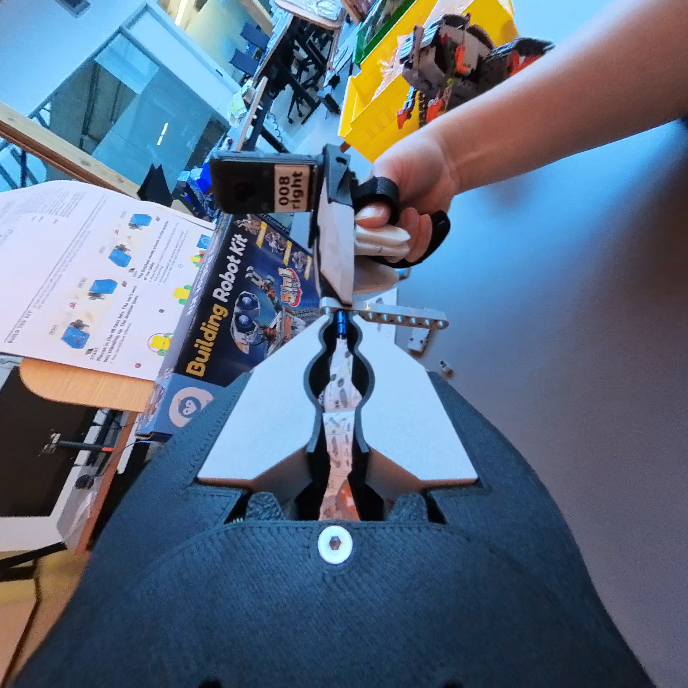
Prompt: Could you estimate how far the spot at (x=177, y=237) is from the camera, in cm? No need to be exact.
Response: about 48 cm

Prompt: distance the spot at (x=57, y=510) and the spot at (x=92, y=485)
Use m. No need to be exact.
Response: about 2.27 m

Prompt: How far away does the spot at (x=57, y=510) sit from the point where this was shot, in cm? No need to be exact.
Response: about 265 cm

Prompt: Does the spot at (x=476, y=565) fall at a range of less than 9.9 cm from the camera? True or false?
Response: true

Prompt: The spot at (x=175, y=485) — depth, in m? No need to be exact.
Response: about 0.06 m

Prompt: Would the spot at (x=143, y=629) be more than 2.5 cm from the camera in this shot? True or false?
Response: true

